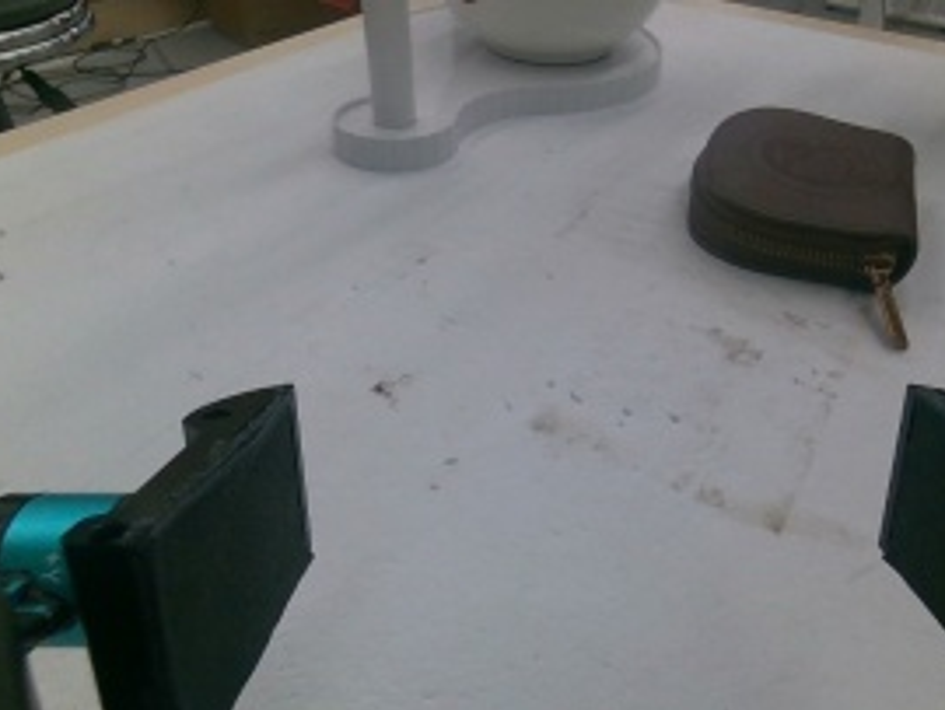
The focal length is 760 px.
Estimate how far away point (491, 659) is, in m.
0.17
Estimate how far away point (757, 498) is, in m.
0.20
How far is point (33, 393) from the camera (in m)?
0.22
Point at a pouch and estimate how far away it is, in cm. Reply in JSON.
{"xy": [799, 194], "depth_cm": 28.5}
